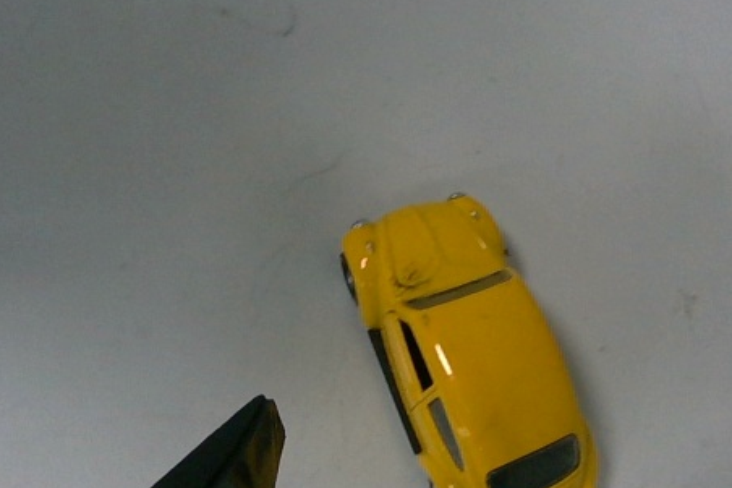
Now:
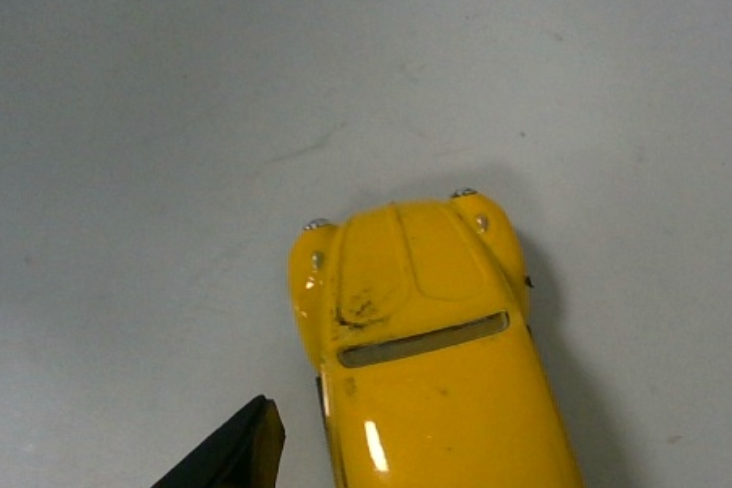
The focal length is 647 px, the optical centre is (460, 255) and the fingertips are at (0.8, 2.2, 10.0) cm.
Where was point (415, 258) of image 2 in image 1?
[439, 240]
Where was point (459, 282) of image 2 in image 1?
[470, 254]
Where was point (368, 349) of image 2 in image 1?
[423, 299]
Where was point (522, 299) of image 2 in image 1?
[506, 263]
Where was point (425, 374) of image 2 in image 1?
[471, 307]
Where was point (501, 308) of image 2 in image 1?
[500, 268]
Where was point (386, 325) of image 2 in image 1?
[429, 284]
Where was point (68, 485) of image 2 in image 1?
[194, 426]
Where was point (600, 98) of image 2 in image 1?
[526, 123]
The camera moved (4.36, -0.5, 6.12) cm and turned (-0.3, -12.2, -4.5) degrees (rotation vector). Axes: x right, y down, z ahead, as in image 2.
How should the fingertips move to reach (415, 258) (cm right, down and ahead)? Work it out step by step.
Same point in image 1: (439, 240)
Lens distortion: small
Corrected for the turn = (439, 240) rotated by (0.3, 12.2, 4.5) degrees = (579, 240)
Shift in x = 579 - 415 = 164 px
Pixels from centre = 579 - 460 = 119 px
Depth = (focal length × move right - pixels from centre × move ahead) / shift = (647 × 4.36 - 119 × 6.12) / 164 = (2820.92 - 728.28) / 164 = 2092.64 / 164 = 12.8 cm
Right of the camera = (x - centre x) × depth / focal length = (415 - 460) × 12.8 / 647 = -0.9 cm
Down from the camera = (y - centre y) × depth / focal length = (258 - 255) × 12.8 / 647 = 0.1 cm
Offset = (right, down, depth) - fingertips = (-0.9, 0.1, 12.8) - (0.8, 2.2, 10.0) = (-1.7, -2.1, 2.8) cm
Between the fingers? no
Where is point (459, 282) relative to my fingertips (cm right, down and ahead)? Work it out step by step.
Same point in image 1: (470, 254)
Lens distortion: small
Corrected for the turn = (470, 254) rotated by (0.3, 12.2, 4.5) degrees = (610, 257)
Shift in x = 610 - 459 = 151 px
Pixels from centre = 610 - 460 = 150 px
Depth = (focal length × move right - pixels from centre × move ahead) / shift = (647 × 4.36 - 150 × 6.12) / 151 = (2820.92 - 918) / 151 = 1902.92 / 151 = 12.6 cm
Right of the camera = (x - centre x) × depth / focal length = (459 - 460) × 12.6 / 647 = 0.0 cm
Down from the camera = (y - centre y) × depth / focal length = (282 - 255) × 12.6 / 647 = 0.5 cm
Offset = (right, down, depth) - fingertips = (0.0, 0.5, 12.6) - (0.8, 2.2, 10.0) = (-0.8, -1.7, 2.6) cm
Between the fingers? no
